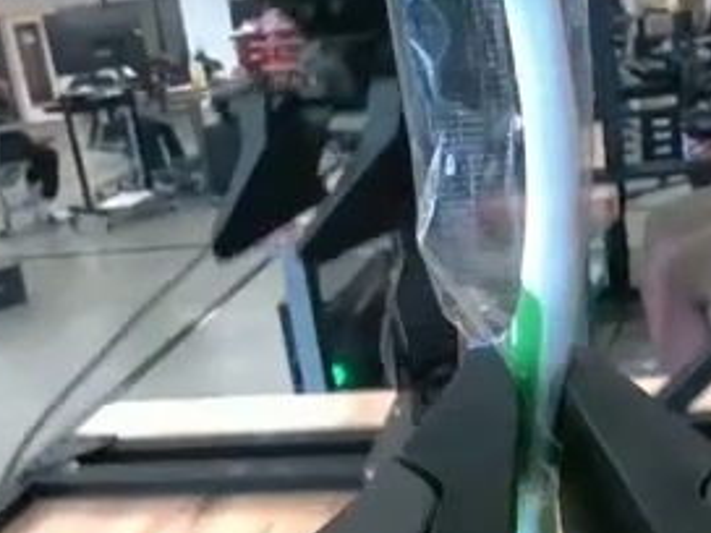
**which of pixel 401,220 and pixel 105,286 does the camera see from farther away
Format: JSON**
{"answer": "pixel 105,286"}

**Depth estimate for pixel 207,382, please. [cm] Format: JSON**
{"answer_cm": 323}

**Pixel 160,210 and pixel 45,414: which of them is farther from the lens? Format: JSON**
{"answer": "pixel 160,210"}

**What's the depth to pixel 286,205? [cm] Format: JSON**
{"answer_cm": 39}

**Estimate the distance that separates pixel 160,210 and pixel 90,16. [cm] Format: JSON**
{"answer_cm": 123}

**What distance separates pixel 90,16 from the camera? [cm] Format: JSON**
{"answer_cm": 491}

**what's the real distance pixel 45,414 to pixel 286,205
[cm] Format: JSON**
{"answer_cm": 311}

